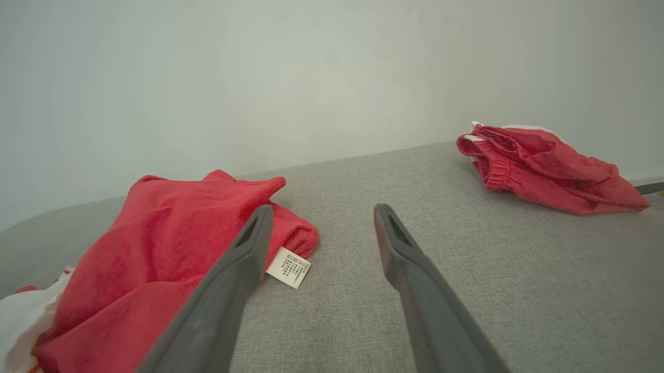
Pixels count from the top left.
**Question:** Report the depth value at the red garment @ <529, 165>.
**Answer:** 24.2 centimeters

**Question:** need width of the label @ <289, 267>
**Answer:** 3.1 centimeters

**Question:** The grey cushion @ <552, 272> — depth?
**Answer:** 19.7 centimeters

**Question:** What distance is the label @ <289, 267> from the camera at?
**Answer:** 22.6 centimeters

